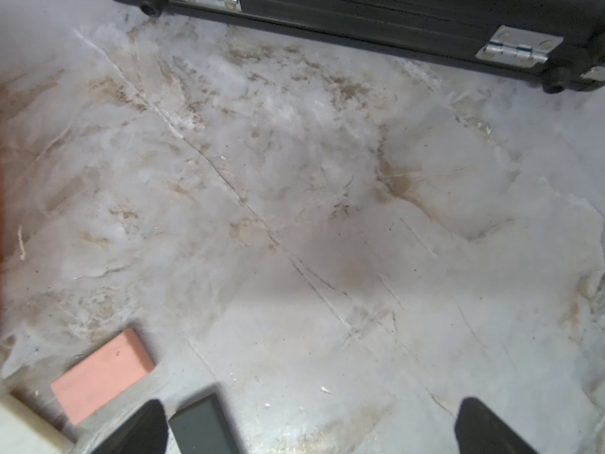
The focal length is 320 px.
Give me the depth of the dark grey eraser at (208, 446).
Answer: 164 mm
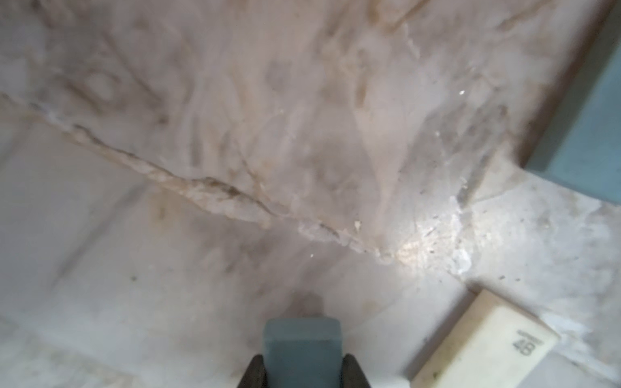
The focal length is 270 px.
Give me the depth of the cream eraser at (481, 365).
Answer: 84 mm
